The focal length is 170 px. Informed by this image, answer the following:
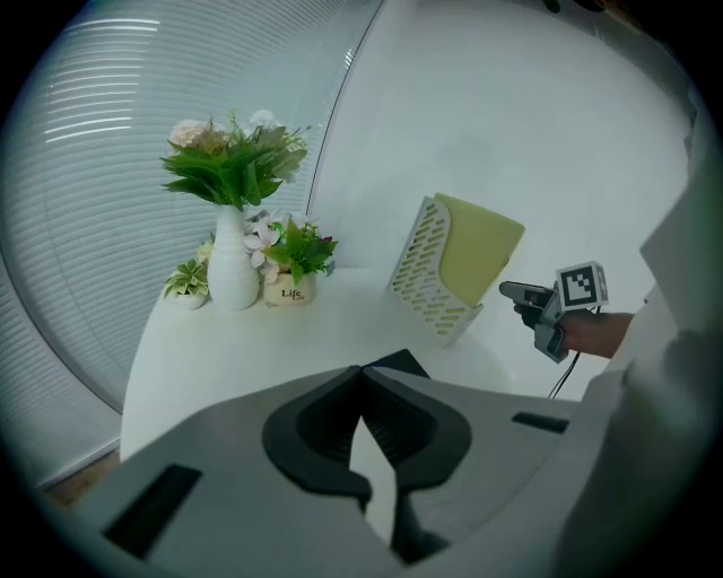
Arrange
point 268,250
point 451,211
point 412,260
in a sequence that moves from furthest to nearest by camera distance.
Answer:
point 412,260 → point 451,211 → point 268,250

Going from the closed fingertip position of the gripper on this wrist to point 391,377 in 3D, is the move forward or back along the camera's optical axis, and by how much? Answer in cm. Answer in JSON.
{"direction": "back", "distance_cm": 1.9}

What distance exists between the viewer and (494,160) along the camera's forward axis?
1.654 feet

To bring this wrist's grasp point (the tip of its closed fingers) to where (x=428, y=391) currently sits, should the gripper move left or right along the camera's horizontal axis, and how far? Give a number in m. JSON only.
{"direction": "right", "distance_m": 0.025}

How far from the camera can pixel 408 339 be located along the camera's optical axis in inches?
15.16

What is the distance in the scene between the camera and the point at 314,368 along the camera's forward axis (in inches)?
10.27

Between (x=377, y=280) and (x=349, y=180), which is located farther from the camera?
(x=349, y=180)

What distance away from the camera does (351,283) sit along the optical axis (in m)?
0.519

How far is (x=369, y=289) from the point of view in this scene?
522 millimetres

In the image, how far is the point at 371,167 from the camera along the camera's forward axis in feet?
2.626

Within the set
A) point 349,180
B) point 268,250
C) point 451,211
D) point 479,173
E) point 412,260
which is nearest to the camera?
point 268,250

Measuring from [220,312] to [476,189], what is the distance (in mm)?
945

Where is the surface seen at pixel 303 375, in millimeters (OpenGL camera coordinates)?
(-93, -139, -244)

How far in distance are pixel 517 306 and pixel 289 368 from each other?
0.423 metres

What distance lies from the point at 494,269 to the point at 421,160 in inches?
26.58

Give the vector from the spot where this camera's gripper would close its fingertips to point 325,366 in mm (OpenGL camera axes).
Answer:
(-70, -80, -160)

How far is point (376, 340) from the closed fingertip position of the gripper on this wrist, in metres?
0.255

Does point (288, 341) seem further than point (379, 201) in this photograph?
No

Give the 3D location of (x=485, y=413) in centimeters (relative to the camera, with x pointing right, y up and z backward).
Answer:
(4.8, -5.0, -4.9)

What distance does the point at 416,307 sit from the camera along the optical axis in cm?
46.2

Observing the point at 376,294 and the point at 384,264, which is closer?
the point at 376,294

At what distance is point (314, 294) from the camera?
39.8cm

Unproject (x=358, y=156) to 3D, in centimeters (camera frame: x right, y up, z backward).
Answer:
(-2.0, 69.5, -76.9)

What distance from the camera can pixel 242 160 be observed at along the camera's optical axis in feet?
0.545

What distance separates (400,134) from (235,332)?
3.475 ft

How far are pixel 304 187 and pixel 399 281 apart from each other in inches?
22.95

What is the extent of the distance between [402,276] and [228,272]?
1.413 feet
